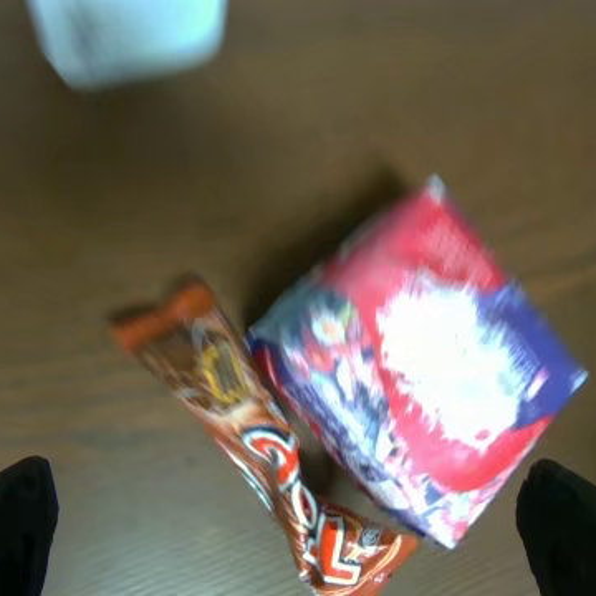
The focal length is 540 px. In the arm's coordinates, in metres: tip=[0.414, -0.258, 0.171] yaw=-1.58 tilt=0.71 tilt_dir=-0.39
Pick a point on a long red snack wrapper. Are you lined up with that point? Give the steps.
Long red snack wrapper: at (181, 338)
Where the gripper would land if it went straight down: (171, 435)
Error right in the picture ≈ 0.001 m
Error up in the picture ≈ 0.045 m
Picture right, in the arm's axes = (cos(yaw), sin(yaw)) = (cos(-1.58), sin(-1.58)) = (-0.009, -1.000)
Picture up, in the arm's axes = (-sin(yaw), cos(yaw)) = (1.000, -0.009)
Move = error right × picture right + error up × picture up = 0.001 × (-0.009, -1.000) + 0.045 × (1.000, -0.009) = (0.045, -0.001) m
Target = tip + move = (0.414, -0.258) + (0.045, -0.001) = (0.459, -0.259) m
Length of the move = √(0.045² + (-0.001)²) = 0.045 m
Lined up (within 0.02 m)? 0.045 ≥ 0.02, so no
